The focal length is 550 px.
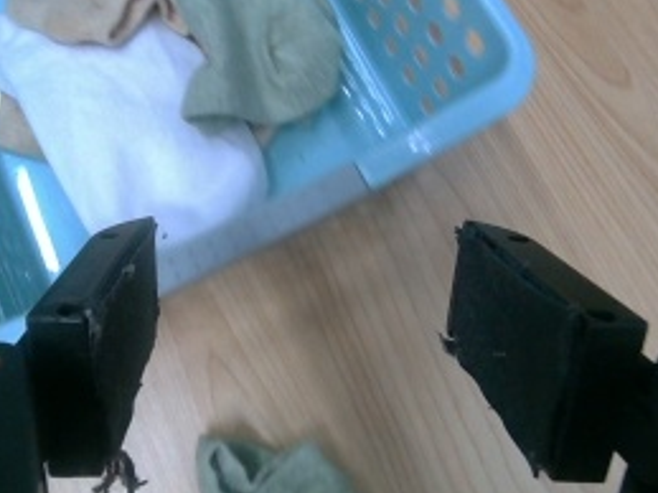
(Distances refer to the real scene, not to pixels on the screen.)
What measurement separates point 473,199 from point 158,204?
136 millimetres

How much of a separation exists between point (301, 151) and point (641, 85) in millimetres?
161

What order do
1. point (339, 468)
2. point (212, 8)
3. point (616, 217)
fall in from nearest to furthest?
point (212, 8), point (339, 468), point (616, 217)

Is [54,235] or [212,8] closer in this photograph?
[212,8]

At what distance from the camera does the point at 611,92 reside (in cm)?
27.1

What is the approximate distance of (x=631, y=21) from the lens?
279mm

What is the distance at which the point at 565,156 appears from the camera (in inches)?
10.33

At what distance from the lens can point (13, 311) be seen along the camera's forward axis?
213mm

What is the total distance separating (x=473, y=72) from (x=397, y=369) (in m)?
0.119

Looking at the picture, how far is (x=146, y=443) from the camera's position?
0.215 metres

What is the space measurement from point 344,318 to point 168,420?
0.083 m

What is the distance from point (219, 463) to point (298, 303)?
7.1 centimetres

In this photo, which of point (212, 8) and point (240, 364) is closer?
point (212, 8)

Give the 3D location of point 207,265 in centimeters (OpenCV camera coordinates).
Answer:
(-3.4, 0.5, 15.1)

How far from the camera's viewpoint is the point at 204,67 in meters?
0.201

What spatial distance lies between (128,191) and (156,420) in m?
0.093

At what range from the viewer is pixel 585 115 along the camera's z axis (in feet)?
0.877

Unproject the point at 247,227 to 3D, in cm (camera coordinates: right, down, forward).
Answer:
(-2.3, -0.5, 15.4)

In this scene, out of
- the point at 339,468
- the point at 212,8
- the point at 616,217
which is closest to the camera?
the point at 212,8

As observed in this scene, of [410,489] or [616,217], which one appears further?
[616,217]

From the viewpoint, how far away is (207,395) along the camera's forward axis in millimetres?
222

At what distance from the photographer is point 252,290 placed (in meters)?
0.232

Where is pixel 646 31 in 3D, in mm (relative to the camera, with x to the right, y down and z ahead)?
(147, -101, 279)
